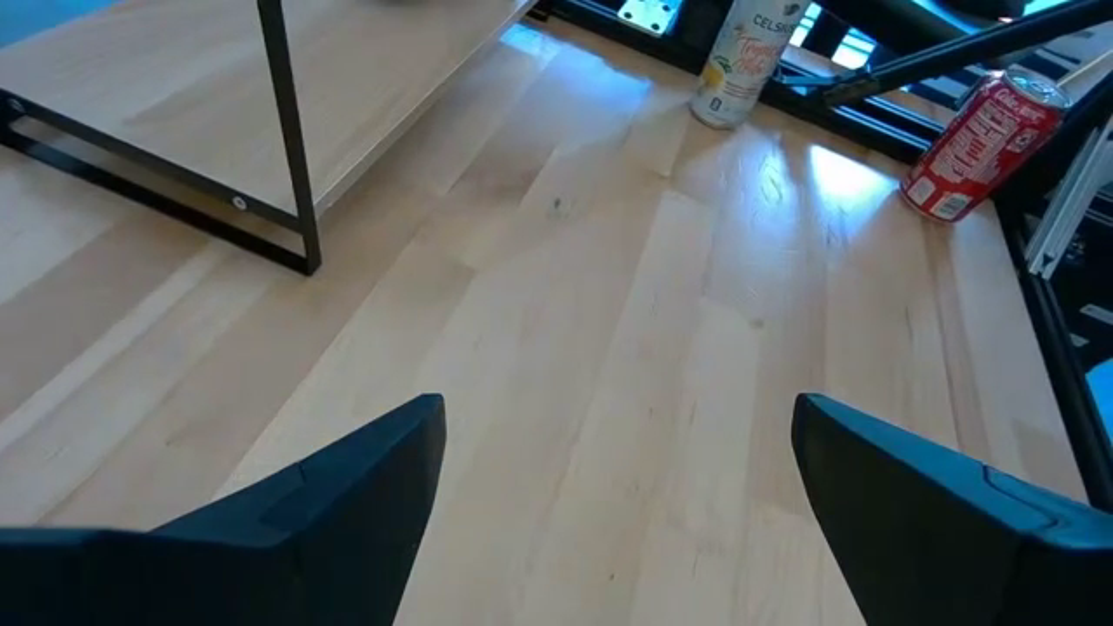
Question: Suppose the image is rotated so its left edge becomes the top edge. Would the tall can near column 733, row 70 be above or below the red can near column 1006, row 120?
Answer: above

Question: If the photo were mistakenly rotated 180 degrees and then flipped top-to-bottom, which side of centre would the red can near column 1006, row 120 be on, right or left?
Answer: left

